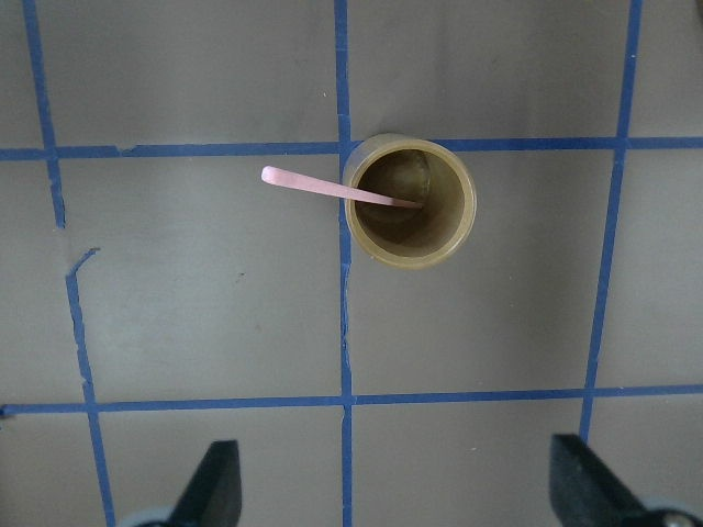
Query: How far the fingers are from the cup @ x=397, y=165?
Result: approx. 29.7cm
